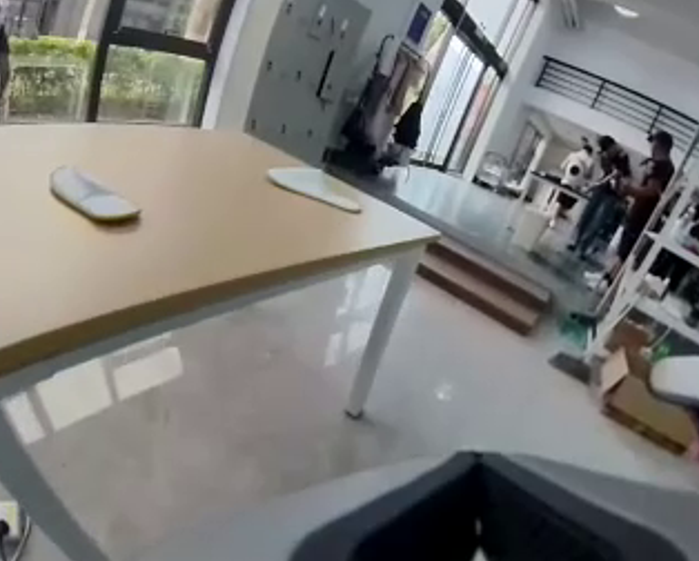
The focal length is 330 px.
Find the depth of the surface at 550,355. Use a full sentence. Measured from the camera, the surface at 550,355 is 1.80 m away.
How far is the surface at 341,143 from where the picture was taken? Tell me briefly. The surface at 341,143 is at a depth of 3.59 m.
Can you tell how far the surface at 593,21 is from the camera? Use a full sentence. The image puts the surface at 593,21 at a depth of 4.74 m.
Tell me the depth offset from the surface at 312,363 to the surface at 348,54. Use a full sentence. Along the optical axis, the surface at 348,54 is offset behind the surface at 312,363 by 1.29 m.
